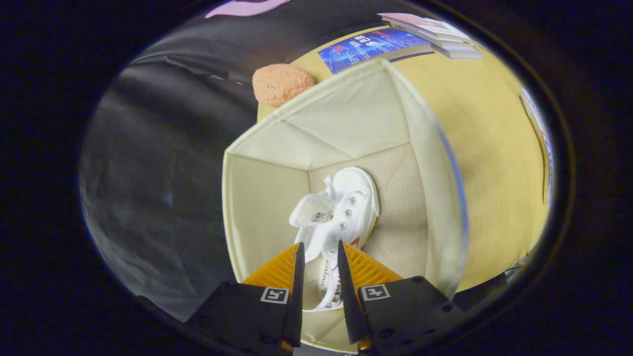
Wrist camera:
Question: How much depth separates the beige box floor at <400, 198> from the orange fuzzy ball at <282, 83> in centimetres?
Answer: 6.3

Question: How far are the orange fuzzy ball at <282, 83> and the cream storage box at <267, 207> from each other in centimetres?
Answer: 30.3

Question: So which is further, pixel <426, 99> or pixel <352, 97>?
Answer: pixel <426, 99>

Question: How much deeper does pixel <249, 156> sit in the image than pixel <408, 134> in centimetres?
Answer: 3.4

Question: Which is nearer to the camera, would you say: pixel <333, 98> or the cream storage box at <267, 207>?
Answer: pixel <333, 98>

